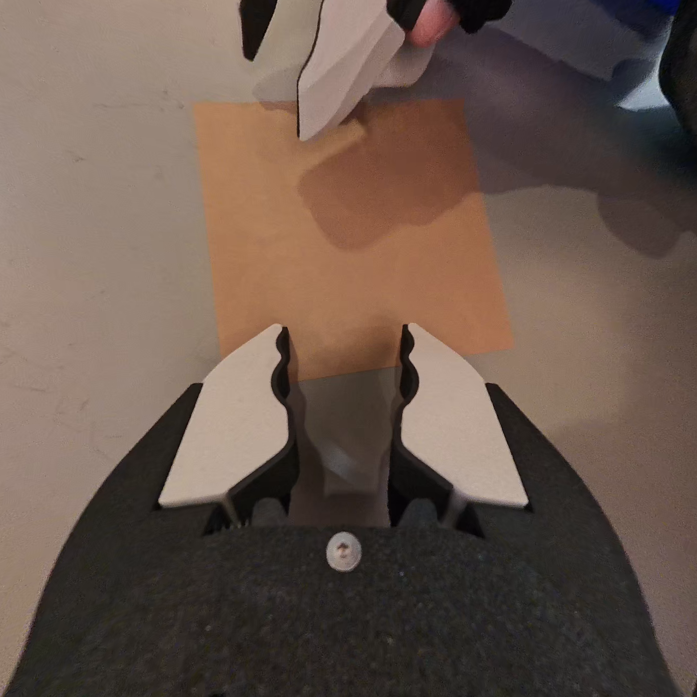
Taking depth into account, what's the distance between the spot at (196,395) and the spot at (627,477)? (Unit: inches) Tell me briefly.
Straight line: 8.5 inches.
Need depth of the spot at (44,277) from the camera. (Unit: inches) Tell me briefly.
Maybe 5.3 inches.
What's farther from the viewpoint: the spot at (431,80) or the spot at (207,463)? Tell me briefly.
The spot at (431,80), I'd say.
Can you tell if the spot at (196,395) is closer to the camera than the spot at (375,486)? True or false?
True.
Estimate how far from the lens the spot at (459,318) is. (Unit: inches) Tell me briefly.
6.2 inches.
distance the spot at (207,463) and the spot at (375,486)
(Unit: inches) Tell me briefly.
Estimated: 3.8 inches.
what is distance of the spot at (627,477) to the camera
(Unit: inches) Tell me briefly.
6.2 inches or so.
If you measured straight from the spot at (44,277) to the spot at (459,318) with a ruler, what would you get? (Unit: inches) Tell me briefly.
The distance is about 8.0 inches.
